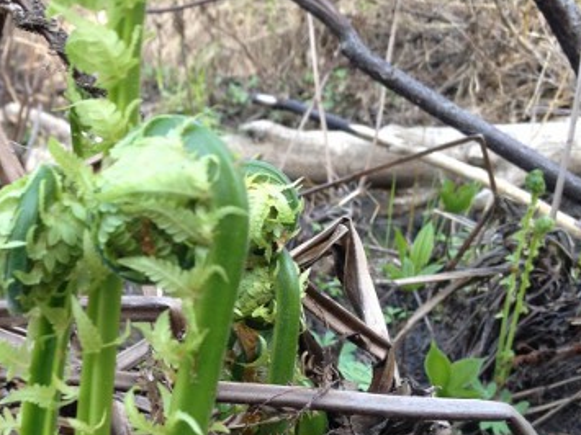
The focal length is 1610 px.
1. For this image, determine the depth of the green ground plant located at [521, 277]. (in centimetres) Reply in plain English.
93.4 cm from the camera.
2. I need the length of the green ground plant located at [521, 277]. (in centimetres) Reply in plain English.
Probably 12.4 cm.
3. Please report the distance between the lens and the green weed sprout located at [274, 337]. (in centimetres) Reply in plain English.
Approximately 62.1 cm.
